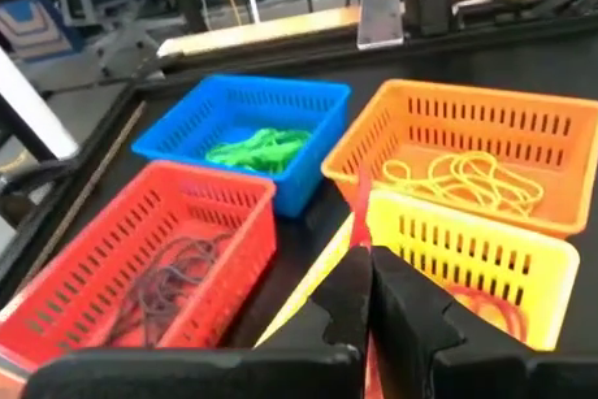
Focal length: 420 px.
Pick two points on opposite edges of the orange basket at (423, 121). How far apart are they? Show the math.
True size ~ 15.1 cm
Edges: (348, 132), (594, 171)
Apparent size = sqrt((594 - 348)**2 + (171 - 132)**2) = 249 px
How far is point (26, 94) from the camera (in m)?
1.640
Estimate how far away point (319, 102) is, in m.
0.358
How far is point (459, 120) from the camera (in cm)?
31.9
